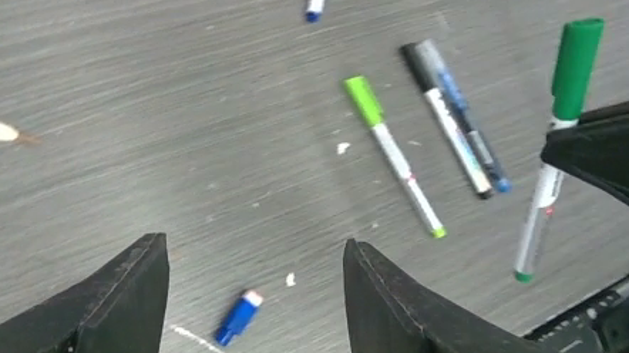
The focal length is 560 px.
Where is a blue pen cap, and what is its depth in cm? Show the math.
Location: (248, 305)
Opposite edges: (221, 345), (256, 291)
Apparent size = sqrt((256 - 221)^2 + (345 - 291)^2) = 64 px
True size ≈ 4.1 cm
Distance = focal length * true size / apparent size = 560 * 4.1 / 64 = 35.9 cm
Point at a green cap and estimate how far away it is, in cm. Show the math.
Location: (579, 41)
Opposite edges: (560, 119), (585, 18)
Apparent size = sqrt((585 - 560)^2 + (119 - 18)^2) = 104 px
True size ≈ 4.1 cm
Distance = focal length * true size / apparent size = 560 * 4.1 / 104 = 22.1 cm
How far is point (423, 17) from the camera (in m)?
0.466
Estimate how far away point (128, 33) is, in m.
0.379
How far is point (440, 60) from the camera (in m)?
0.455
